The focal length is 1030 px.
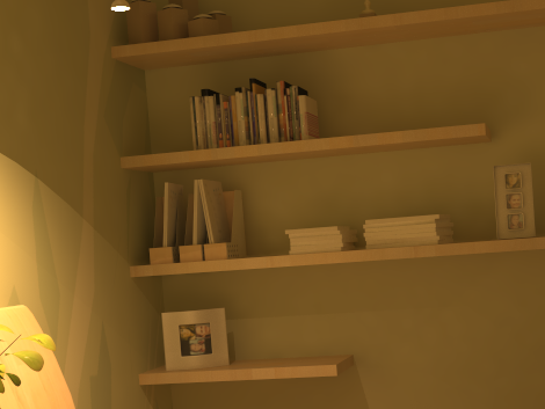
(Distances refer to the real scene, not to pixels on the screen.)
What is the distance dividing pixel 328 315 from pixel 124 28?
1329mm

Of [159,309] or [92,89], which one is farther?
[159,309]

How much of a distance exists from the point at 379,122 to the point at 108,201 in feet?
3.42

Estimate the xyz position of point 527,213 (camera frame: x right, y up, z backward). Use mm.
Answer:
(895, -30, -3574)

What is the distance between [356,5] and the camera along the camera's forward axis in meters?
3.93

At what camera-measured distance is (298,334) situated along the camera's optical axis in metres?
3.96

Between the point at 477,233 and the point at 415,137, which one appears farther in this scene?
the point at 477,233

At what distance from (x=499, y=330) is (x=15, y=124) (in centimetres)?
184

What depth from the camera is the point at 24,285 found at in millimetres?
3099

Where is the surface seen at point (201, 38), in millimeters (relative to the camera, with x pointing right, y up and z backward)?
(-250, 587, -3770)

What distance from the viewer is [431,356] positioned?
382 cm

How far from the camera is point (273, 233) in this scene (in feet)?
13.1

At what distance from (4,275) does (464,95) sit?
1.79m

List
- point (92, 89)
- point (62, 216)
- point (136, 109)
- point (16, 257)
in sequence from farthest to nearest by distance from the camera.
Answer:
1. point (136, 109)
2. point (92, 89)
3. point (62, 216)
4. point (16, 257)

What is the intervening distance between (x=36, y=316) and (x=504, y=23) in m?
1.89

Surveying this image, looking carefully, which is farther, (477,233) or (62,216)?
(477,233)

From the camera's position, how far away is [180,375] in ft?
12.4

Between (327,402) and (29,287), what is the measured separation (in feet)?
4.36

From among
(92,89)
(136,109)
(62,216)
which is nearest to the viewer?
(62,216)

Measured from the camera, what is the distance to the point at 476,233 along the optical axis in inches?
149

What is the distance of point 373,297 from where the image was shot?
12.7 feet

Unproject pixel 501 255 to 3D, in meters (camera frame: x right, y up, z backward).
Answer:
(0.85, -0.19, -3.75)

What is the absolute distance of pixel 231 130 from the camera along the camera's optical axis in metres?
3.83
